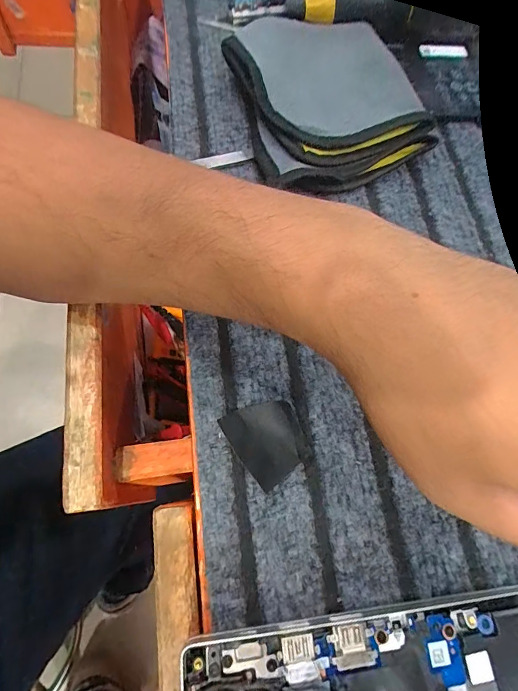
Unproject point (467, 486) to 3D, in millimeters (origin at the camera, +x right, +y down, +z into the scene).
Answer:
(64, 43, 118)

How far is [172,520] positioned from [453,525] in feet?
0.444

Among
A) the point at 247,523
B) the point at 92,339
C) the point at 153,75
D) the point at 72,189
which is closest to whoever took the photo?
the point at 72,189

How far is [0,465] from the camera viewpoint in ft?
1.344

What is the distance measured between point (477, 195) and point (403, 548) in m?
0.233

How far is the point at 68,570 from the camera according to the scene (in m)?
0.382

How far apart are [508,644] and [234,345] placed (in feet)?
0.582

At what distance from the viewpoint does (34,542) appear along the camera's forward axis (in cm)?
36.6

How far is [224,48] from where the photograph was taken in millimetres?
258

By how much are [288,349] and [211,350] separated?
41 millimetres

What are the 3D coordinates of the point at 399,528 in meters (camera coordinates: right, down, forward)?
(0.067, 0.088, 0.185)

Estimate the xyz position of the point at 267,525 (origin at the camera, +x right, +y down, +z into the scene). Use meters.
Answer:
(0.004, 0.083, 0.178)

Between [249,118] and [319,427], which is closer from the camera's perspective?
[319,427]

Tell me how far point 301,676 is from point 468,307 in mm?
150

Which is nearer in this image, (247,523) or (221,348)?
(247,523)

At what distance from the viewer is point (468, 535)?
18.8 centimetres

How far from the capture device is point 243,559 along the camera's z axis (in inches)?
6.80

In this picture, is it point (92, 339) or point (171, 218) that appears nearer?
point (171, 218)

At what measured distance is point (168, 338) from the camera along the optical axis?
30.8 centimetres

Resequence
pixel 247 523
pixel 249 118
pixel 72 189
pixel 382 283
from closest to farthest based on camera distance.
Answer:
pixel 382 283 → pixel 72 189 → pixel 247 523 → pixel 249 118

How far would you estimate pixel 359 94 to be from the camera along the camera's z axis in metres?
0.262

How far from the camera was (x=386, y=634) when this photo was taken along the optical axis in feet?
0.518

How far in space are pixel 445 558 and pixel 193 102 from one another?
1.016 ft
